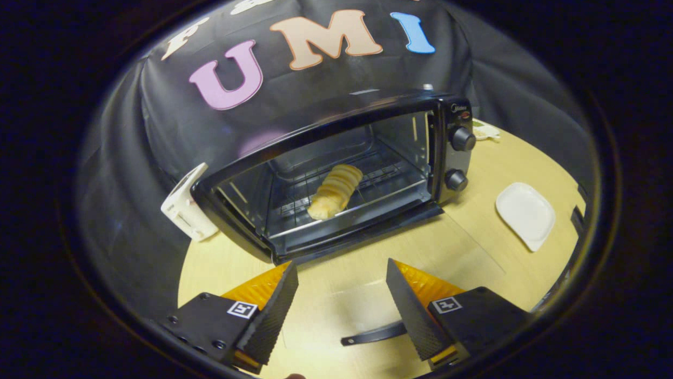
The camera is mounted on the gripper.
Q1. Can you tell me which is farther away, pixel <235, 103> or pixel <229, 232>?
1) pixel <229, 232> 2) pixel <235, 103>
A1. 2) pixel <235, 103>

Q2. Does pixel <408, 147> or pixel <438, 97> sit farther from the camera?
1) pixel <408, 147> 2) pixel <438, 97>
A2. 1) pixel <408, 147>

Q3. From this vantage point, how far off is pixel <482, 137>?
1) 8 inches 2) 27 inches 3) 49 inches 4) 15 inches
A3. 4) 15 inches

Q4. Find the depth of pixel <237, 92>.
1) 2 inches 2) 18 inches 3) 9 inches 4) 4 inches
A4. 2) 18 inches

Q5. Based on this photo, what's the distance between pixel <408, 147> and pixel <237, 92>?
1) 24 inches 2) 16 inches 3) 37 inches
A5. 1) 24 inches

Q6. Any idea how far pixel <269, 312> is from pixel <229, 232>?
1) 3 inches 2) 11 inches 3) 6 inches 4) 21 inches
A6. 3) 6 inches

